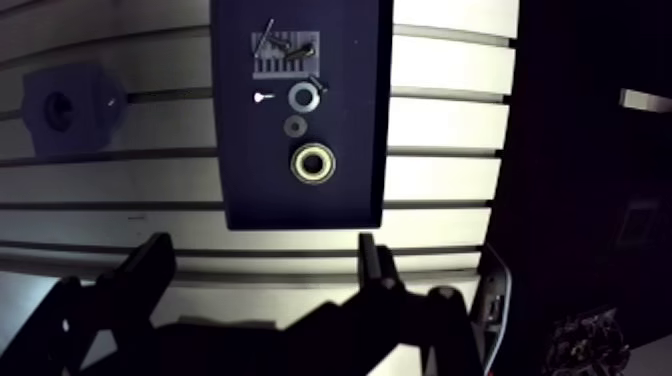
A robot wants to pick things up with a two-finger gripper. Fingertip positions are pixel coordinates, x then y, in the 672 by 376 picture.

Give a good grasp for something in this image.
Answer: [[278, 162], [345, 157]]

